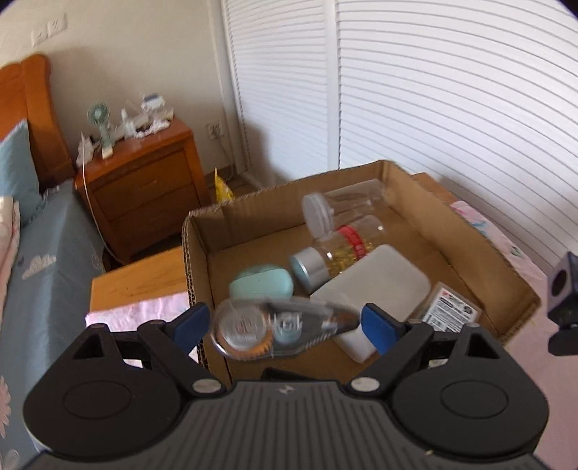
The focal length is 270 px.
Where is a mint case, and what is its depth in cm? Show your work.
Location: (262, 284)
Endpoints: (231, 281), (293, 281)
Apparent span = 293 - 231 = 62 px
Actual span ≈ 5.6 cm
Distance from the camera = focal length × actual span / apparent span = 270 × 5.6 / 62 = 24.4 cm
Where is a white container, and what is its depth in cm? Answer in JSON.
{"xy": [376, 289], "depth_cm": 19.4}
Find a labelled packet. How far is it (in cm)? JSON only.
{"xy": [452, 311], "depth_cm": 20.2}
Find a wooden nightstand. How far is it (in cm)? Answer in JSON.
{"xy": [145, 188], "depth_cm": 88.3}
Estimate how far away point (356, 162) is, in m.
0.69
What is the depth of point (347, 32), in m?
0.47
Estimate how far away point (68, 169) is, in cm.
77.5
